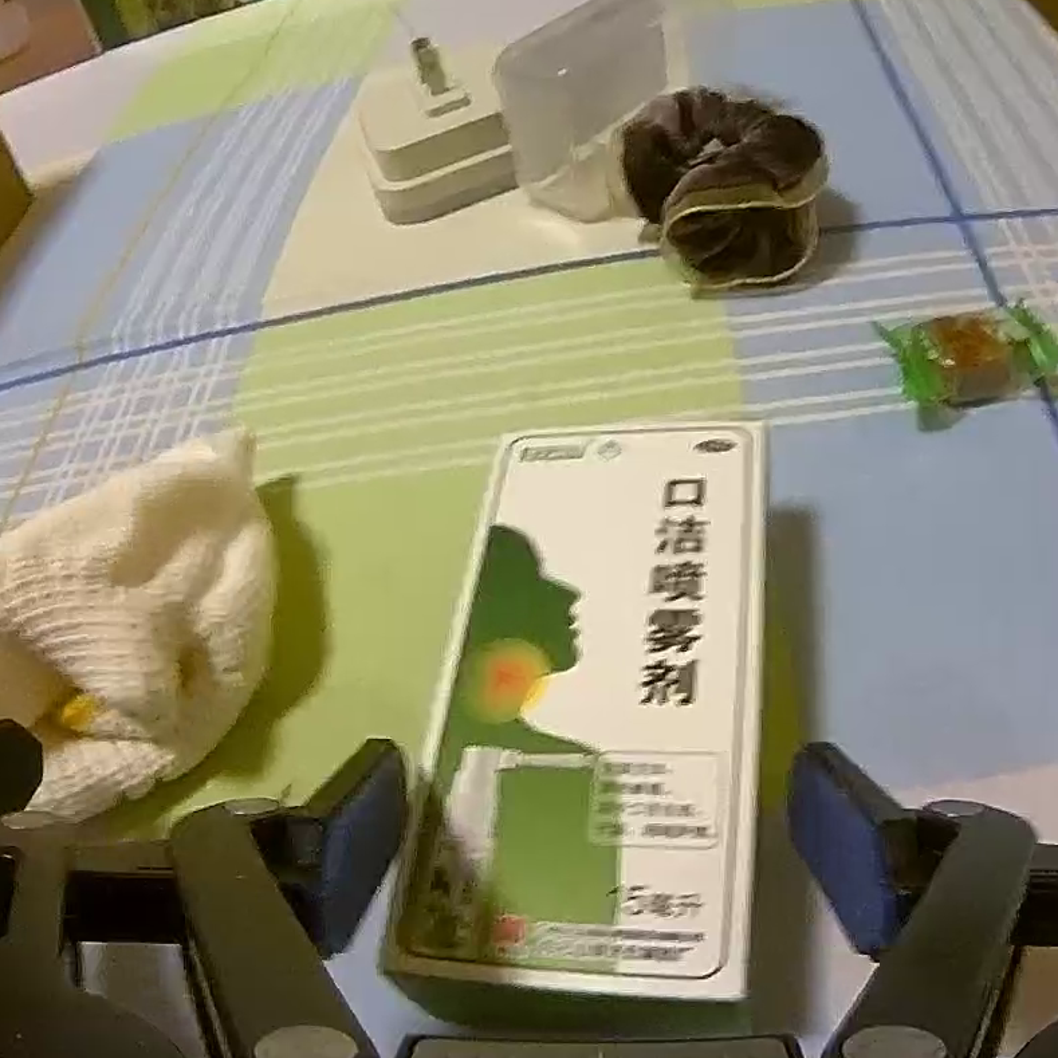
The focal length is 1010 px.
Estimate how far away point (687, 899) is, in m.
0.126
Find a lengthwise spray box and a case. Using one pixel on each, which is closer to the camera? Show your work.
Lengthwise spray box: at (601, 707), depth ≈ 14.7 cm
Case: at (601, 63), depth ≈ 29.2 cm
Compare the depths: 14.7 < 29.2
Closer: lengthwise spray box
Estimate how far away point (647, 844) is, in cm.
13.2
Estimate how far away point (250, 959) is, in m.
0.068
